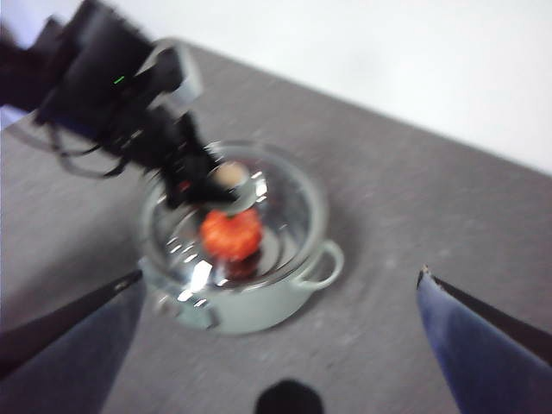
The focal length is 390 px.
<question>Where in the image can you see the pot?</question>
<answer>250,315</answer>
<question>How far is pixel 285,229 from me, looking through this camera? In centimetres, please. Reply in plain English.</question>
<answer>From where the picture was taken, pixel 285,229 is about 58.5 cm away.</answer>
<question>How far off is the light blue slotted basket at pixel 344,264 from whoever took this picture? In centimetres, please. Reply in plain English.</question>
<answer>This photo doesn't show any light blue slotted basket.</answer>
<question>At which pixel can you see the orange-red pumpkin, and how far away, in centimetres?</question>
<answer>231,235, 50.2 cm</answer>
